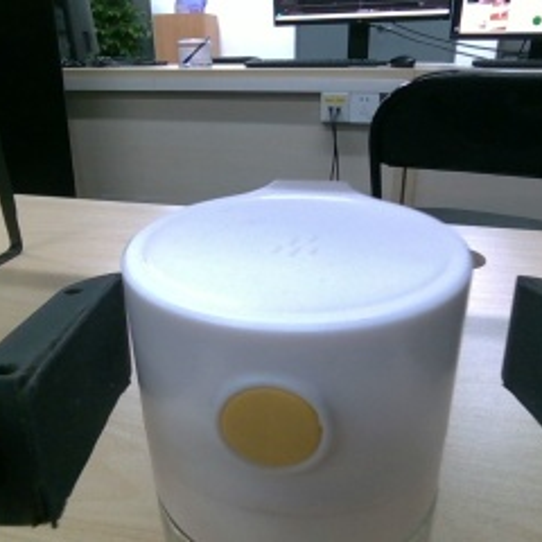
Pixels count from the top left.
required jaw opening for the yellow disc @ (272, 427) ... 1.4 cm
